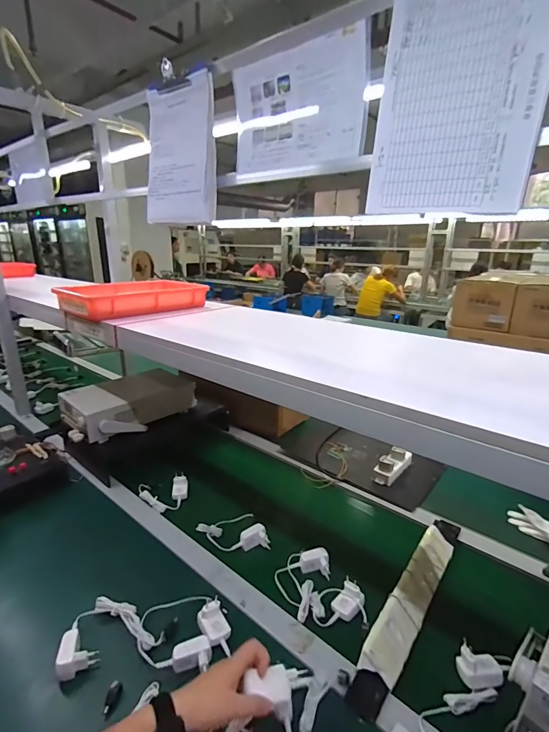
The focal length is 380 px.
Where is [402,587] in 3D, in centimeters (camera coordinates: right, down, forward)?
(23.8, 41.2, 70.0)

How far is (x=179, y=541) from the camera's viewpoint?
0.999m

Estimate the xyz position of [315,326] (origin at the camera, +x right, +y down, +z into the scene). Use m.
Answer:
(0.097, -0.093, 0.894)

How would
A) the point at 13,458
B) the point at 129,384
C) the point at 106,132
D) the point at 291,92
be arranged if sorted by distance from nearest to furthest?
the point at 291,92 → the point at 13,458 → the point at 129,384 → the point at 106,132

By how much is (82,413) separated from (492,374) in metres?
0.990

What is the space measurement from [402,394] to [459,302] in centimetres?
163.1

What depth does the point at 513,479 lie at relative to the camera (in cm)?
101.5

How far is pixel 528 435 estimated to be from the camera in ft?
2.149

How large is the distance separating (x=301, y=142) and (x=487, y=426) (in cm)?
64.8

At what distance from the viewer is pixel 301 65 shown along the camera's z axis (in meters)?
0.682

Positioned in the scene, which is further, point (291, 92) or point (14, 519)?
point (14, 519)

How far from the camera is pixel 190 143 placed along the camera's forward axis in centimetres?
83.5

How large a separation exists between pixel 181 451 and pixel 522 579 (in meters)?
0.947

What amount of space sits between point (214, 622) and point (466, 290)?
208.0 centimetres

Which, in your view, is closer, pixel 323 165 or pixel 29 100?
pixel 323 165

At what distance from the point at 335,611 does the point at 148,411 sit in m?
0.736

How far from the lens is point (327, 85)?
0.663 metres

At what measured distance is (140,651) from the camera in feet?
2.020

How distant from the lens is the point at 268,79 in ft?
2.388

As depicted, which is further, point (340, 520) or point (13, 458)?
point (340, 520)

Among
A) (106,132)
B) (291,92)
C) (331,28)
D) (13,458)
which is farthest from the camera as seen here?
(106,132)

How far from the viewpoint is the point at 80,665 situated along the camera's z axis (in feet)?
1.910

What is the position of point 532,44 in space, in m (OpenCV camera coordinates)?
(0.313, -0.391, 0.458)
